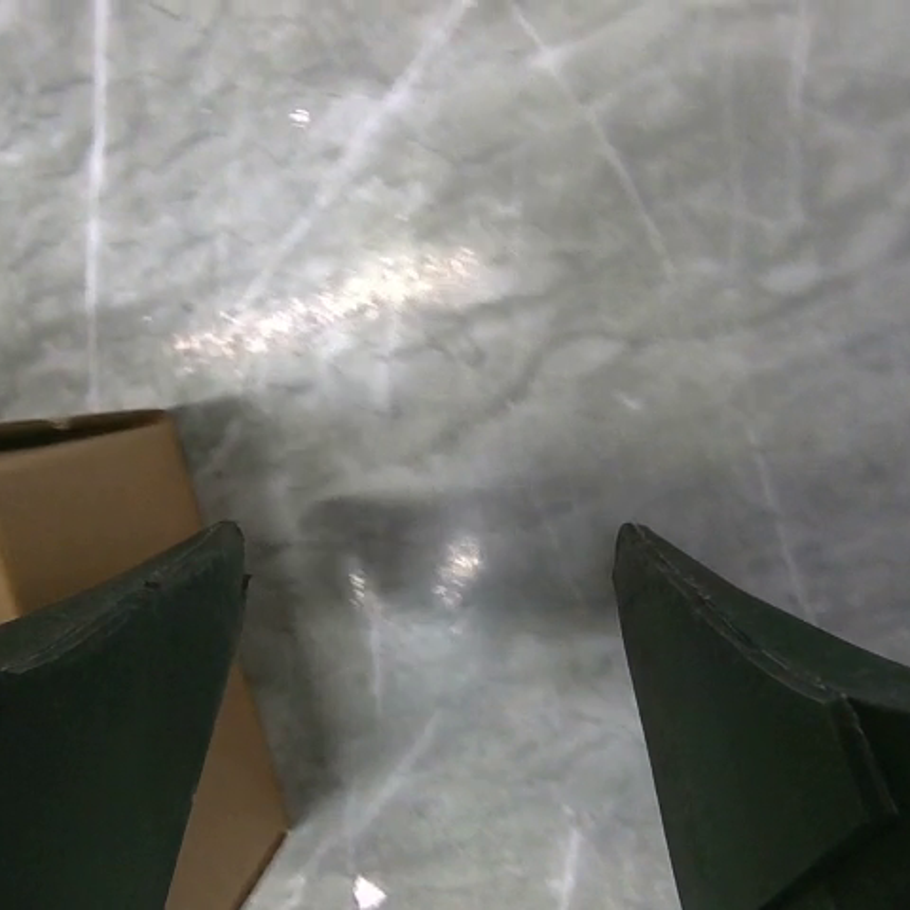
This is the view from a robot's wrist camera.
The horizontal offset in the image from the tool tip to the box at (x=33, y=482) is 2.7 inches left.
